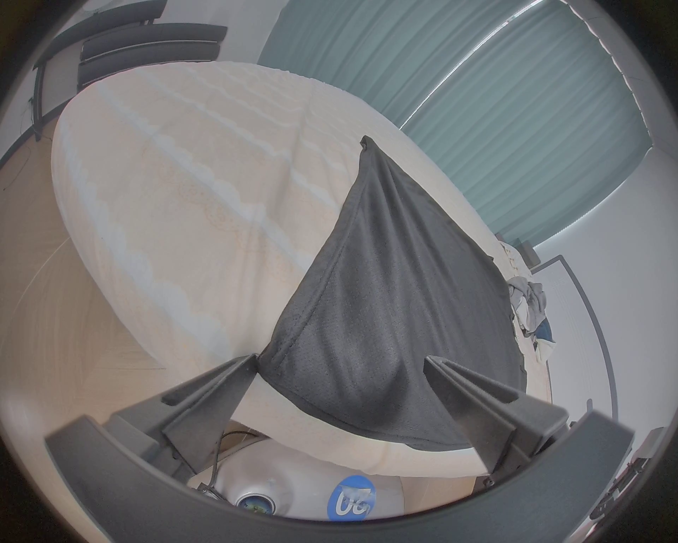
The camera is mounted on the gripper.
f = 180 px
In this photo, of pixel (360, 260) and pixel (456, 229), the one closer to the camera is pixel (360, 260).
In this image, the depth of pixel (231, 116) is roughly 0.158 m.
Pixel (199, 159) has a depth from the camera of 0.112 m.
